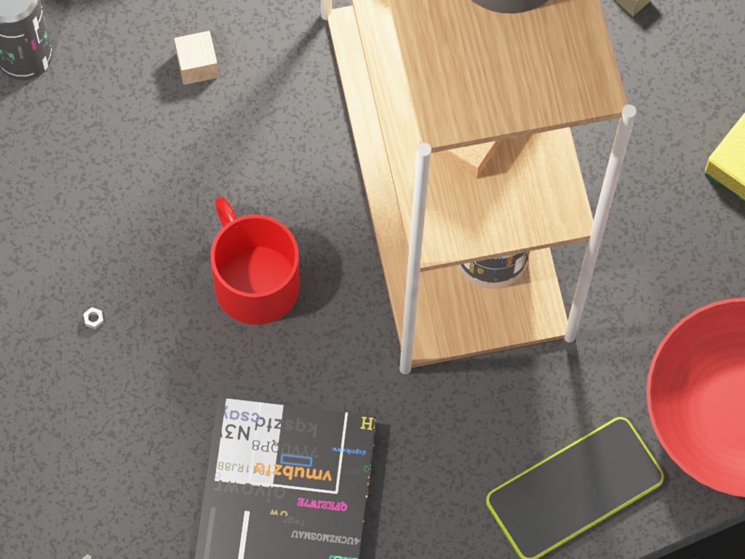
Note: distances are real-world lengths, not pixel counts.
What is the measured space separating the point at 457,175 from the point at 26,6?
45.5 cm

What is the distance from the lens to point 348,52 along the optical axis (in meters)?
2.521

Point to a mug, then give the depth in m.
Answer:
[254,266], 2.452 m

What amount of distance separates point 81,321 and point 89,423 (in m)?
0.099

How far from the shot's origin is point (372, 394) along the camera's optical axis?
7.926ft

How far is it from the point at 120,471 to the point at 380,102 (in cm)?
42.7

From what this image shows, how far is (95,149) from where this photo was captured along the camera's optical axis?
8.182 feet

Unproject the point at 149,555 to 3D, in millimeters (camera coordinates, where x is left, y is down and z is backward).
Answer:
(198, 245, -2362)

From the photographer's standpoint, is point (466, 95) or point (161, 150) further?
point (161, 150)

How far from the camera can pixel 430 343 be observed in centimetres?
242.3

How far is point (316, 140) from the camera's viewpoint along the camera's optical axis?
2.500 m

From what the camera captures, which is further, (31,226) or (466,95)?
(31,226)

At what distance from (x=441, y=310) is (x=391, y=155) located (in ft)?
0.863

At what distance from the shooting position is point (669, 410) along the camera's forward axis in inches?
94.40

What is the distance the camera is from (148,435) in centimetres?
239.9

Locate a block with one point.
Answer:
[196,57]

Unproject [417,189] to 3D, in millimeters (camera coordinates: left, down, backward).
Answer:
(-34, -68, -2002)

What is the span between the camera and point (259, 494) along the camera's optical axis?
7.736 feet
